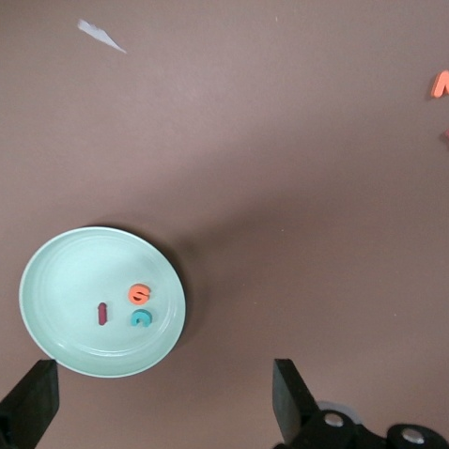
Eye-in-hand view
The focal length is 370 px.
By my estimate, the green plate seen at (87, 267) is 438 mm from the camera.
Relative to the end effector, the green plate falls on the left.
